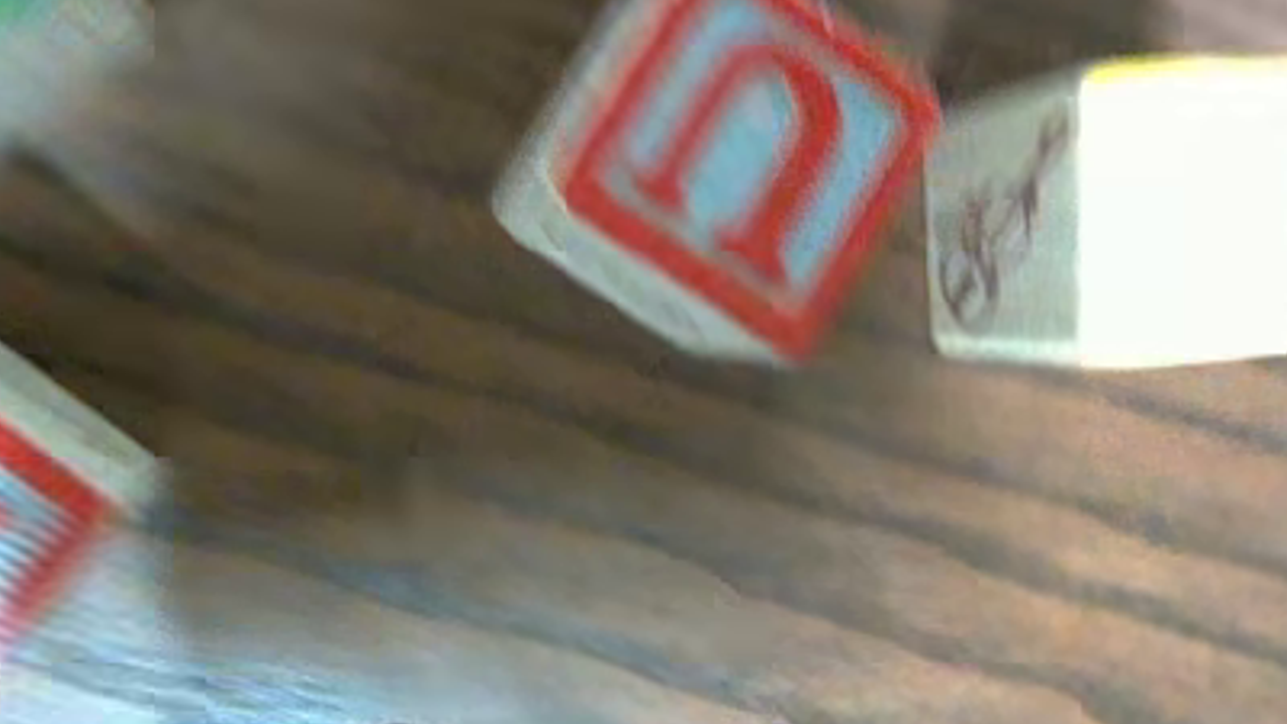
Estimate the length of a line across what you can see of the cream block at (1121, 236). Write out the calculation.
Physical size ≈ 3.2 cm
Endpoints: (1121, 59), (1121, 368)
Size in pixels = 368 − 59 = 309 px
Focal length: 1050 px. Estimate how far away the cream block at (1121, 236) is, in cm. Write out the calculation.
Distance from the camera = focal length × physical size / size in pixels = 1050 × 3.2 / 309 = 10.9 cm
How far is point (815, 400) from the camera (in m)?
0.134
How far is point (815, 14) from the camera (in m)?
0.097
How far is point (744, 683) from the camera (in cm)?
13.6
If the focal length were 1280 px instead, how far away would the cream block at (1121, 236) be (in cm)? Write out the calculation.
Distance from the camera = focal length × physical size / size in pixels = 1280 × 3.2 / 309 = 13.3 cm
